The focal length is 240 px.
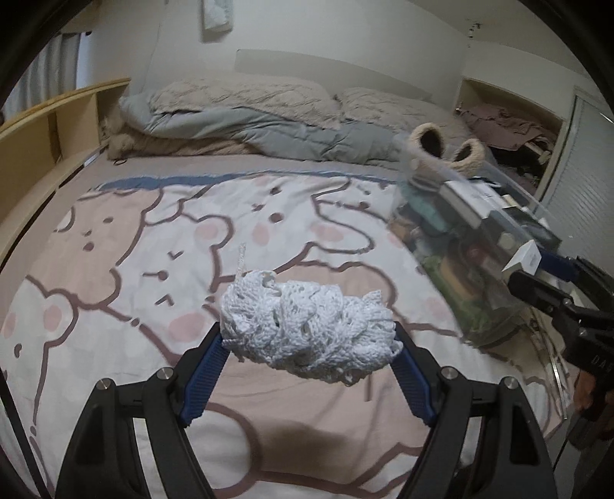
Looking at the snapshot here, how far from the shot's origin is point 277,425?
18.0 cm

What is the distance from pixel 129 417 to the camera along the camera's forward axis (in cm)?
5.7

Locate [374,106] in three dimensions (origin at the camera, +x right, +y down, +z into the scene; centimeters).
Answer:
(28.1, -63.0, 76.9)

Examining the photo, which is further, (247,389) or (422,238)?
(422,238)

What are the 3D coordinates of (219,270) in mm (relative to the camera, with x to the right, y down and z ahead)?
(-122, 10, 323)

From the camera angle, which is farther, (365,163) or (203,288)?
(365,163)

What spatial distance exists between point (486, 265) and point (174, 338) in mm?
407

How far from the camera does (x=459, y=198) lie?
27.3cm

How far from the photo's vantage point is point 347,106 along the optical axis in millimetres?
780

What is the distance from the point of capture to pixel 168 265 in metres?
0.318

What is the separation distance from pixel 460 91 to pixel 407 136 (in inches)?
55.48

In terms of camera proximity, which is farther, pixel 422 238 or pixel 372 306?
pixel 422 238

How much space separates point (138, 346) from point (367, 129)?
35.50 inches

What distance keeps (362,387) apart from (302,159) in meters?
0.697

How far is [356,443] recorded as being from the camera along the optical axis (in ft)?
0.566

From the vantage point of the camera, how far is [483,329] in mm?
276

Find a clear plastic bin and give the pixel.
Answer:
(461,246)

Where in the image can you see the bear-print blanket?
(154, 238)

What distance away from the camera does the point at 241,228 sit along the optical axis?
0.392 meters
